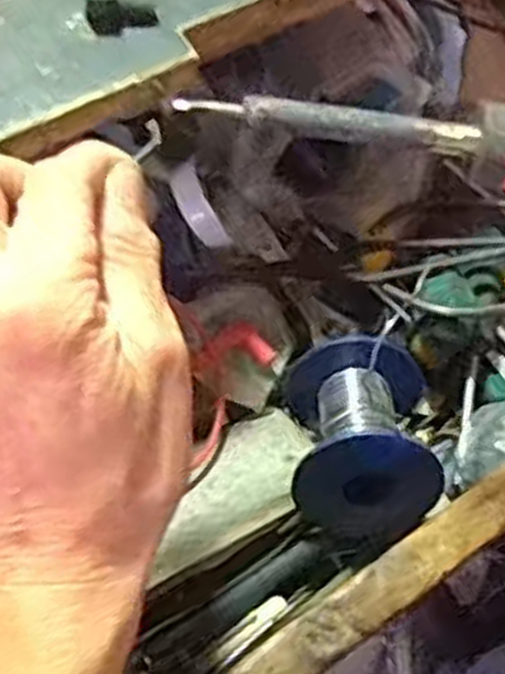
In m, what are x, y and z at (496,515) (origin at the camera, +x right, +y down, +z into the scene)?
(0.093, 0.068, 0.370)

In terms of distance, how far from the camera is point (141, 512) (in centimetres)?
27.8

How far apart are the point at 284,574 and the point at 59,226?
225mm

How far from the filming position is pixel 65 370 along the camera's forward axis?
0.835ft

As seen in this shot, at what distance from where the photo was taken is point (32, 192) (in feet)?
0.910

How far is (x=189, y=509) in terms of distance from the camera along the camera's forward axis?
16.57 inches

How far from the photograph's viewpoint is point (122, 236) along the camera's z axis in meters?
0.288

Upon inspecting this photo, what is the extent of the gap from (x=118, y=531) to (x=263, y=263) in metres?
0.246

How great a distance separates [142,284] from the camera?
11.18 inches

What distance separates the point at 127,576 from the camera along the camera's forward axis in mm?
279

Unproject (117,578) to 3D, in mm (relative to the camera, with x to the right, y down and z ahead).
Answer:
(-39, 69, 277)

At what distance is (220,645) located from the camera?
41.9 cm

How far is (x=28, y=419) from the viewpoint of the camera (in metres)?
0.259

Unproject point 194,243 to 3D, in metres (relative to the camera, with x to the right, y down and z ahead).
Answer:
(-0.031, -0.050, 0.498)

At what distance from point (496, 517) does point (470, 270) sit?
0.161m

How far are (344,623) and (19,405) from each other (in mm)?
153
